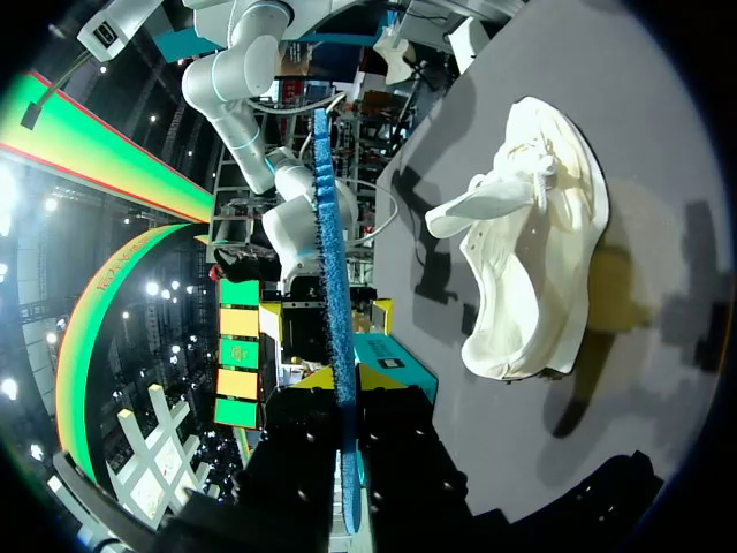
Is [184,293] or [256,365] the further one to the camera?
[256,365]

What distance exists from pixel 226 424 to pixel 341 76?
9363 millimetres

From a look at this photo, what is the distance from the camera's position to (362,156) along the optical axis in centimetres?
243.7

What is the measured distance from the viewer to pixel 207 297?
5655 millimetres

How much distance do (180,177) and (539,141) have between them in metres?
5.594

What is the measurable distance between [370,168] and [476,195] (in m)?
2.594

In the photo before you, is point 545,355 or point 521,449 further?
point 521,449

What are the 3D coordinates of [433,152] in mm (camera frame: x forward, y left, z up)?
(492, -168, 283)

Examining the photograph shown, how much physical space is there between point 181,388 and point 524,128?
23.032 feet

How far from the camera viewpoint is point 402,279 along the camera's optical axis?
2.288 feet

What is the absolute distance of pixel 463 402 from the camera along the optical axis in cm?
34.9

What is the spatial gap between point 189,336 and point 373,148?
612.4 cm

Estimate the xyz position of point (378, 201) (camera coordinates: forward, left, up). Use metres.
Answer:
(0.993, -0.074, 0.314)

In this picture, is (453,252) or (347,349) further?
(453,252)

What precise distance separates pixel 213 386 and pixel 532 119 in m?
7.829

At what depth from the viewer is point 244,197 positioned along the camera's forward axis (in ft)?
7.092

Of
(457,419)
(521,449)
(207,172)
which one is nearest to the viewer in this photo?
(521,449)

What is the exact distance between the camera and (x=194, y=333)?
5361mm

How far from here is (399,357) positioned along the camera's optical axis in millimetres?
575

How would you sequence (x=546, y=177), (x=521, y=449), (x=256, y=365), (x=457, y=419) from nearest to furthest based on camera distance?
1. (x=546, y=177)
2. (x=521, y=449)
3. (x=457, y=419)
4. (x=256, y=365)

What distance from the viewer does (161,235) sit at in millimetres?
3896

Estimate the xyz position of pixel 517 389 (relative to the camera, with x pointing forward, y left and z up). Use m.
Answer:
(0.237, -0.199, -0.145)

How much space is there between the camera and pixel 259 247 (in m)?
2.389
